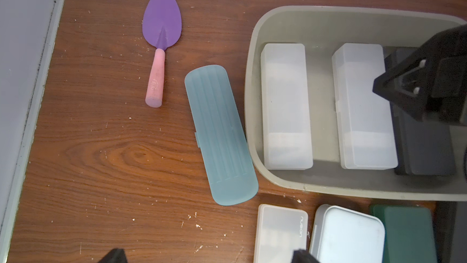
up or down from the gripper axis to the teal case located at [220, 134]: Down
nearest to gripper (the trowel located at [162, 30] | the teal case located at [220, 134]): The teal case
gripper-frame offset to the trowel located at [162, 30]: 8.8 cm left, then 11.5 cm up, then 33.7 cm forward
